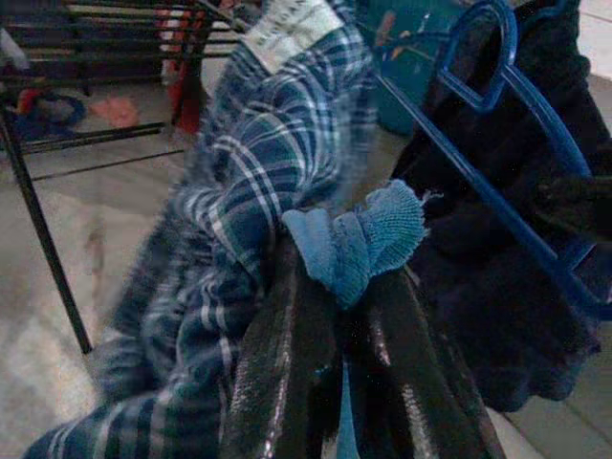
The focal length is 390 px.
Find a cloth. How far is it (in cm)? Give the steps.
Location: (366, 243)
Edge pixels: (305, 265), (421, 209)
Span in the image = √((421 − 305)² + (265 − 209)²) = 129 px
Physical span ≈ 2.4 cm
Distance from the camera = focal length × physical span ÷ span in the image = 390 × 2.4 ÷ 129 = 7.3 cm
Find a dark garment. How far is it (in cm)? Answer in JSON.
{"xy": [526, 341], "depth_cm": 35.6}
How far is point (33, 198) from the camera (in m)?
0.61
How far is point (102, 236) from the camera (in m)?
0.98
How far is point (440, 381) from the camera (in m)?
0.06
